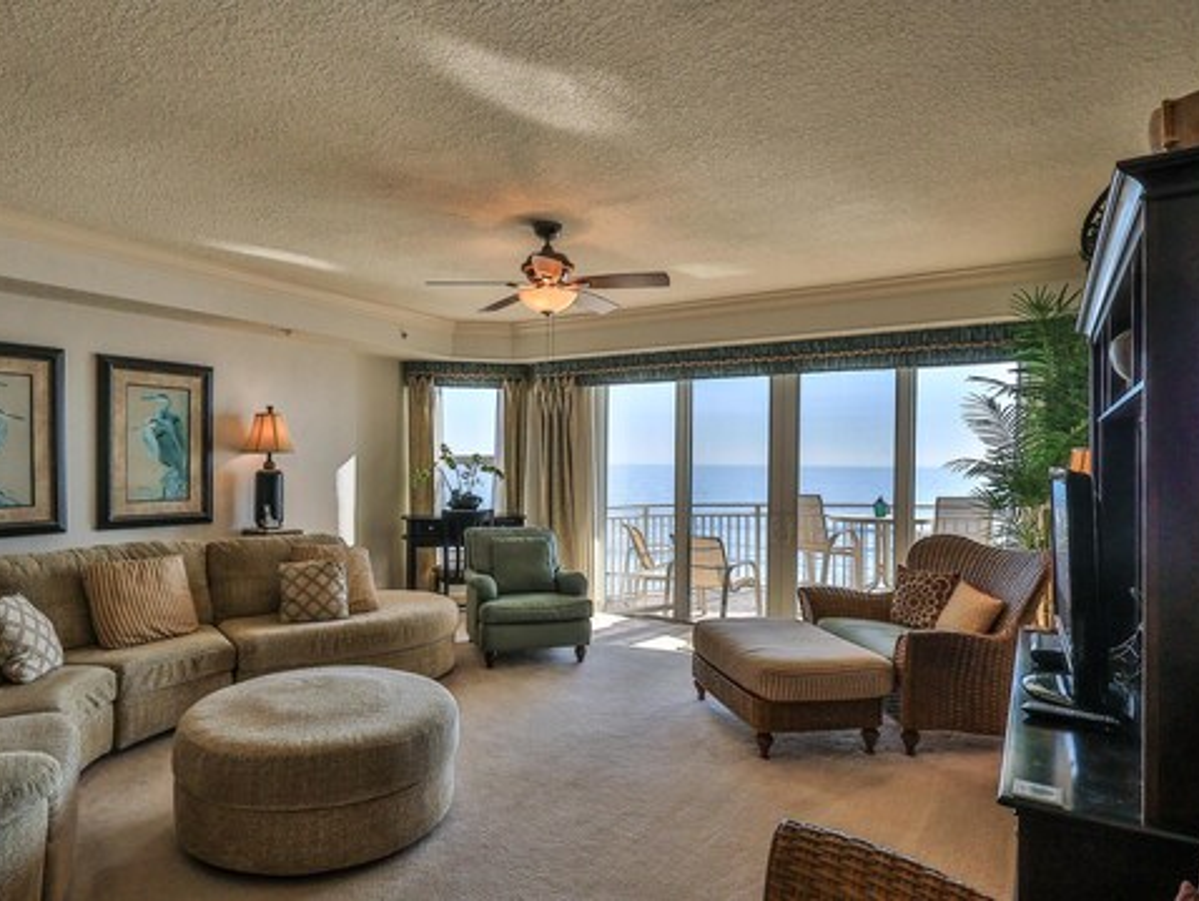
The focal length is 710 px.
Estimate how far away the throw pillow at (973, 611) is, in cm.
349.0
